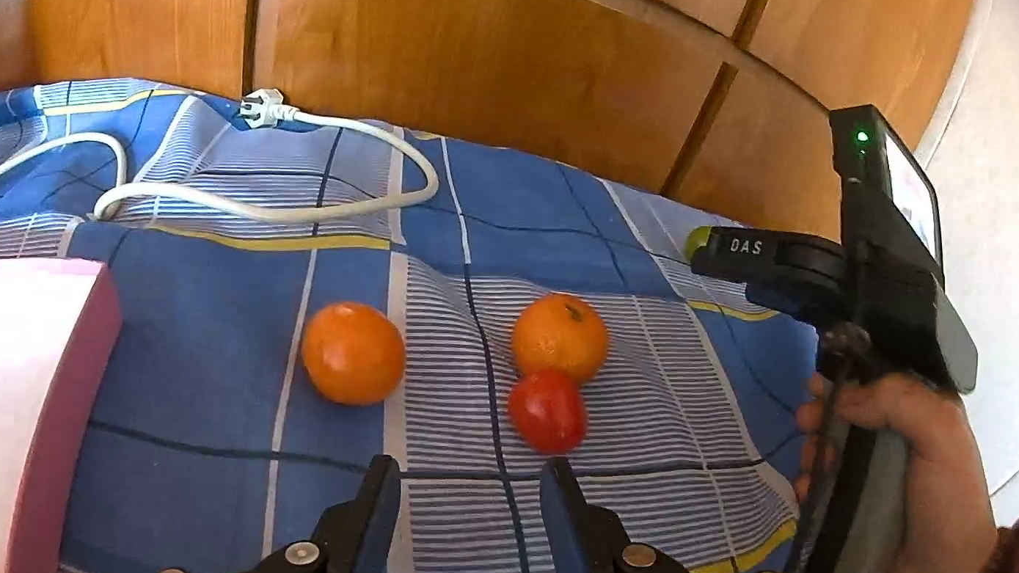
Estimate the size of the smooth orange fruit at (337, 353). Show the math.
True size ≈ 3.6 cm
Endpoints: (301, 353), (404, 353)
Size in pixels = 404 − 301 = 103 px
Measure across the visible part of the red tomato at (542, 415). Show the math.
True size ≈ 2.6 cm
Endpoints: (515, 427), (581, 399)
Size in pixels = √((581 − 515)² + (427 − 399)²) = 72 px
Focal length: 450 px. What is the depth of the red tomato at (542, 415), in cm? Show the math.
Distance = focal length × true size / size in pixels = 450 × 2.6 / 72 = 16.2 cm
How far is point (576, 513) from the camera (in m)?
0.092
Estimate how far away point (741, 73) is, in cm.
30.1
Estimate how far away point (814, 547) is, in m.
0.127
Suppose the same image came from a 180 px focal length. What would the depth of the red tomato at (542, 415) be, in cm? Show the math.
Distance = focal length × true size / size in pixels = 180 × 2.6 / 72 = 6.5 cm
